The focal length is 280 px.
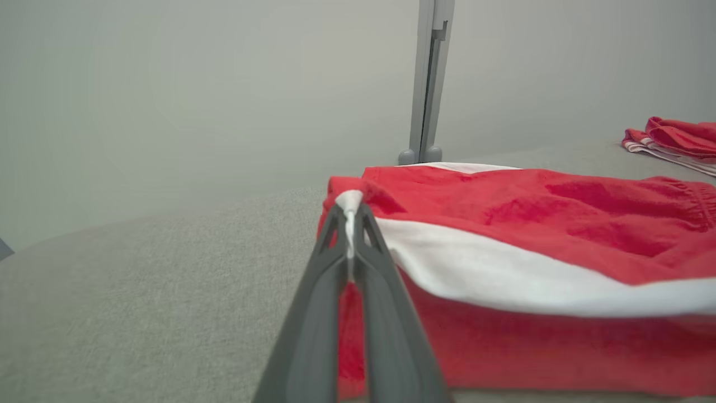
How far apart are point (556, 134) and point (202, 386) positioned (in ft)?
2.921

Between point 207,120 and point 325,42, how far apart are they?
0.870 ft

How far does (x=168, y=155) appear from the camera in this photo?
0.539 meters

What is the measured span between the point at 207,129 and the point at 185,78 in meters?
0.096

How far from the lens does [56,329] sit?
0.630 ft

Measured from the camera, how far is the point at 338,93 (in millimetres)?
542

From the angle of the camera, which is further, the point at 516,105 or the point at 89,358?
the point at 516,105

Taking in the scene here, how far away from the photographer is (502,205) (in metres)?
0.240

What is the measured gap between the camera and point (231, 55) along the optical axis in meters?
0.466

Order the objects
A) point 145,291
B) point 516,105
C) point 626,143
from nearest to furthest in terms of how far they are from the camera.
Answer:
point 145,291 < point 626,143 < point 516,105

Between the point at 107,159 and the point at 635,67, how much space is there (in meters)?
1.224

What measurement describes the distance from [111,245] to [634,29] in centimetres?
104.7

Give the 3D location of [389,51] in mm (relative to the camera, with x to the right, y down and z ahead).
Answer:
(60, -273, 519)

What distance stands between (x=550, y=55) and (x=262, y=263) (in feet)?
2.368

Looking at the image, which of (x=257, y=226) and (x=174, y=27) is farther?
(x=174, y=27)

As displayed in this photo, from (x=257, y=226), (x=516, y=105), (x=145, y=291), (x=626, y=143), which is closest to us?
(x=145, y=291)

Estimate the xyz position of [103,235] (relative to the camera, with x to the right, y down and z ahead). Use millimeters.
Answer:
(-277, 44, 290)

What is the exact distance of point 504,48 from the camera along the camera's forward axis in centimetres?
56.1

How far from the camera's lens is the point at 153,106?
19.07 inches

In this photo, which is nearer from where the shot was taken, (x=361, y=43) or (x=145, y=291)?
(x=145, y=291)

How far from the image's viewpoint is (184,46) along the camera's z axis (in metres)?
0.444

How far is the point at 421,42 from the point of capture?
0.522m

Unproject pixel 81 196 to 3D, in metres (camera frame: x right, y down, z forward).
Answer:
(-0.571, 0.002, 0.547)
